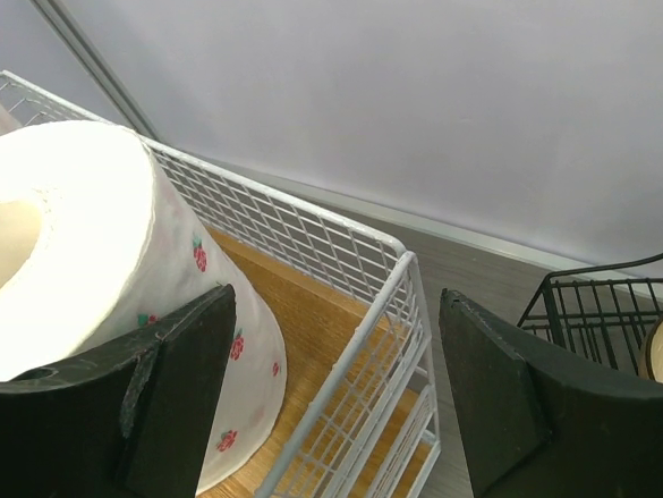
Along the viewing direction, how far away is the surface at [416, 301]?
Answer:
18.3 centimeters
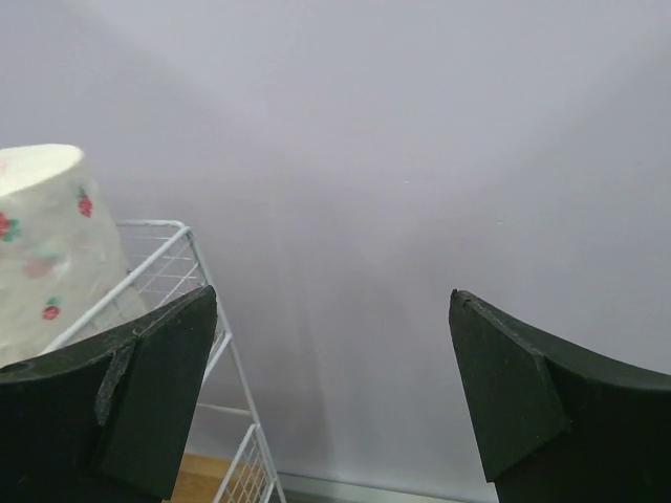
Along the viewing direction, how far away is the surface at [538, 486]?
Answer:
8.4 centimeters
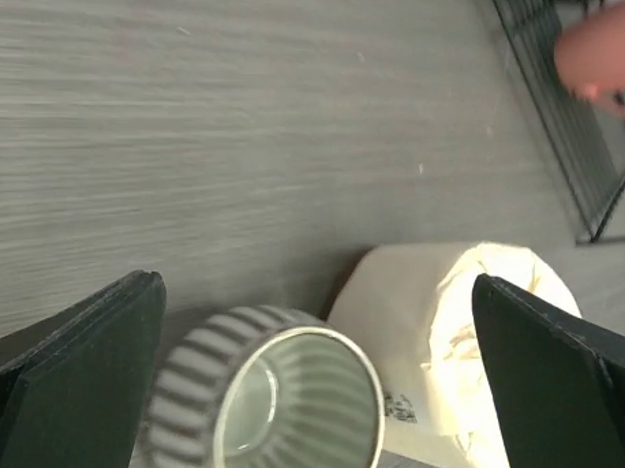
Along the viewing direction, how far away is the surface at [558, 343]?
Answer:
9.5 centimeters
